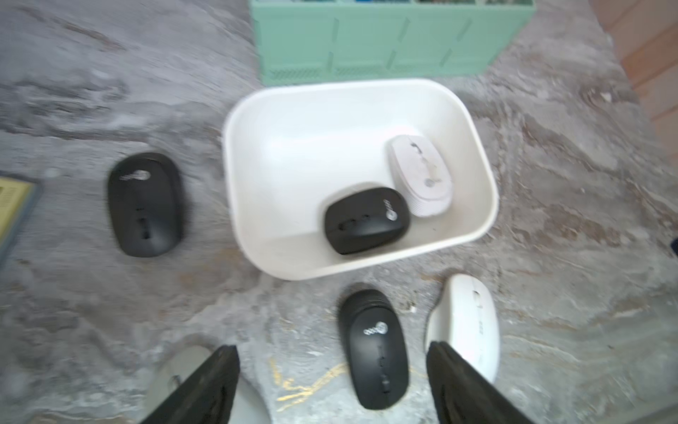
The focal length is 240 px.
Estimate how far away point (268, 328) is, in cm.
22.8
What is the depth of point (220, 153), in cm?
26.3
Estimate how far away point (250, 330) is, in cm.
22.5
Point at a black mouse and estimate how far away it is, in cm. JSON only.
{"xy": [144, 180], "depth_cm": 21.5}
